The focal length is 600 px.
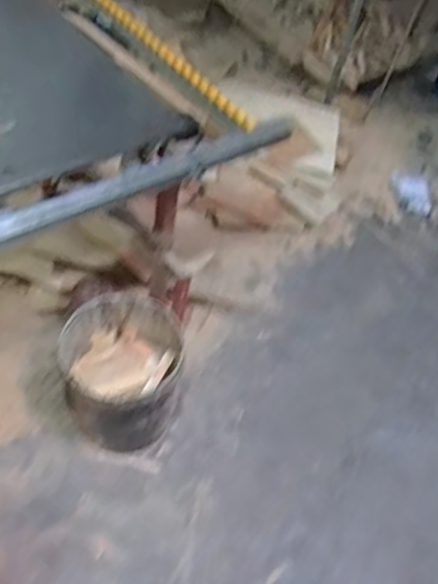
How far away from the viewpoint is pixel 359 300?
1.897 meters

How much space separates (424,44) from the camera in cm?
246.3

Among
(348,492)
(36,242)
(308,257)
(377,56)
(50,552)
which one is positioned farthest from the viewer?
(377,56)

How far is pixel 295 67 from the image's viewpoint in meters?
2.360

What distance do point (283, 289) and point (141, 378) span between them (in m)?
0.648

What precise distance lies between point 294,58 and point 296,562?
1.817 metres

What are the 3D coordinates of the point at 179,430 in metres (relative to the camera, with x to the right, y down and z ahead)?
(-0.103, 0.358, 1.562)

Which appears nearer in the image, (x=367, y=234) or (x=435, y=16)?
(x=367, y=234)

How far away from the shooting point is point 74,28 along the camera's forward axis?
147.4 cm

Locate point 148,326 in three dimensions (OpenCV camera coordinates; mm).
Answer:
(-175, 85, 1497)

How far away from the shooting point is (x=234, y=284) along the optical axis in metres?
1.836

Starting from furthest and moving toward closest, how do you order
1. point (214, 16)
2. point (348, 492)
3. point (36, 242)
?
point (214, 16) > point (36, 242) > point (348, 492)

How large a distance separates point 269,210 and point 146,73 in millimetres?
694

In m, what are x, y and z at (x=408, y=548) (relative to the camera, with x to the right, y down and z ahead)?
(0.445, 0.603, 1.430)

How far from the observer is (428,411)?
166.4cm

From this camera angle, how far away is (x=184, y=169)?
121.0cm

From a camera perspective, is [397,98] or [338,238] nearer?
[338,238]

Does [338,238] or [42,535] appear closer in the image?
[42,535]

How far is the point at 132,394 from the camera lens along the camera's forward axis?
1355 millimetres

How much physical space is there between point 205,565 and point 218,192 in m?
1.108

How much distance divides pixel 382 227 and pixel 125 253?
90.1cm

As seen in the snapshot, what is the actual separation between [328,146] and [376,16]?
555mm

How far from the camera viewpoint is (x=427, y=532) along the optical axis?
1.451 metres
